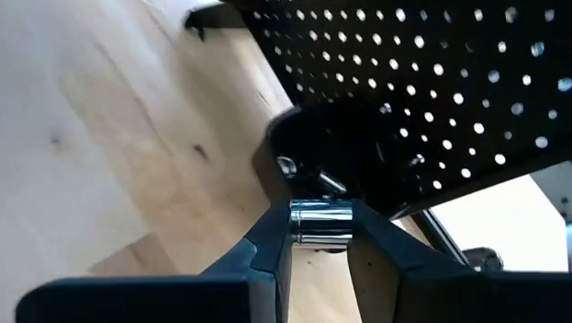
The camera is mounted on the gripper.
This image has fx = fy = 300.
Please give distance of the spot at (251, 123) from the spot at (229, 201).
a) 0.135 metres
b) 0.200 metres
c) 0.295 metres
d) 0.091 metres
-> d) 0.091 metres
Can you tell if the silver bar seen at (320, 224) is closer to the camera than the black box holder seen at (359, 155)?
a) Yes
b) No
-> a) Yes
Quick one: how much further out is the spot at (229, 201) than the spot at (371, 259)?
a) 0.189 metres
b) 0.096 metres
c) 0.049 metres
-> a) 0.189 metres
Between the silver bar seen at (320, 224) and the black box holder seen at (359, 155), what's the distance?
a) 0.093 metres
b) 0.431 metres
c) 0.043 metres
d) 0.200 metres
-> d) 0.200 metres
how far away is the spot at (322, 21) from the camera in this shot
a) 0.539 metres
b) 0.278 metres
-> b) 0.278 metres
